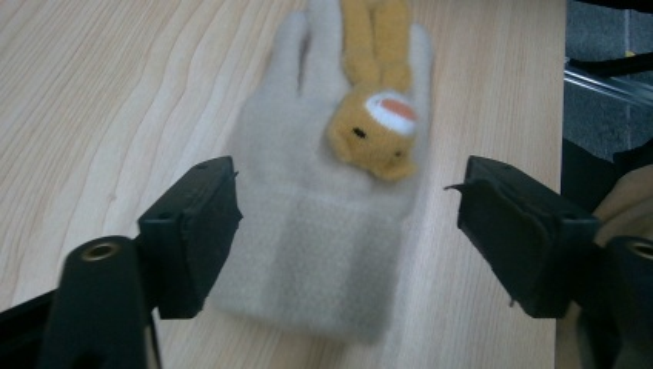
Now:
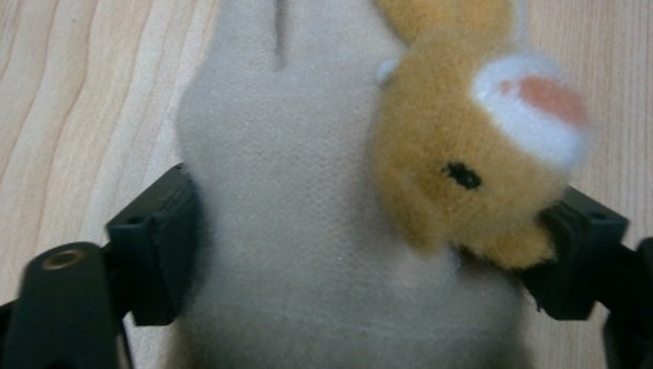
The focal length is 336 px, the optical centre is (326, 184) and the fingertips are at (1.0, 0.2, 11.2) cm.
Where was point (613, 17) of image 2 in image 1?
[482, 93]
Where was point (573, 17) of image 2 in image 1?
[461, 90]
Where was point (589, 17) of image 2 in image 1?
[469, 91]
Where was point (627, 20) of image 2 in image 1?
[489, 96]
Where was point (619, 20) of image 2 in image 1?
[485, 96]
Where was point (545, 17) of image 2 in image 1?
[446, 88]
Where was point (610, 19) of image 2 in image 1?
[480, 94]
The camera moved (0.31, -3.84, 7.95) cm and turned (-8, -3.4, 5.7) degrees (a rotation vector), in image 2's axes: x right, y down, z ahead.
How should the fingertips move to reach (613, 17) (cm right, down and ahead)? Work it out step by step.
Same point in image 1: (482, 93)
Lens distortion: small
With the camera's turn undone = (482, 93) rotated by (8, 3.4, -5.7) degrees = (503, 19)
Shift in x = 503 − 613 = -110 px
Pixels from centre = 503 − 326 = 177 px
Depth = (focal length × move right − pixels from centre × move ahead) ÷ shift = (336 × 0.31 − 177 × 7.95) ÷ (-110) = (104.16 − 1407.15) ÷ (-110) = -1302.99 ÷ (-110) = 11.8 cm
Right of the camera ≈ 10.2 cm
Down from the camera ≈ -5.9 cm
From the fingertips = (right, down, depth) − fingertips = (10.2, -5.9, 11.8) − (1.0, 0.2, 11.2) = (9.2, -6.1, 0.6) cm
Would closing now pinch that exact spot? no
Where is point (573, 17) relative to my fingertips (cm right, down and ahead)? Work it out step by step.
Same point in image 1: (461, 90)
Lens distortion: small
With the camera's turn undone = (461, 90) rotated by (8, 3.4, -5.7) degrees = (480, 18)
Shift in x = 480 − 573 = -93 px
Pixels from centre = 480 − 326 = 154 px
Depth = (focal length × move right − pixels from centre × move ahead) ÷ shift = (336 × 0.31 − 154 × 7.95) ÷ (-93) = (104.16 − 1224.3) ÷ (-93) = -1120.14 ÷ (-93) = 12.0 cm
Right of the camera ≈ 8.9 cm
Down from the camera ≈ -6.1 cm
From the fingertips = (right, down, depth) − fingertips = (8.9, -6.1, 12.0) − (1.0, 0.2, 11.2) = (7.9, -6.3, 0.8) cm
Would closing now pinch that exact spot? no
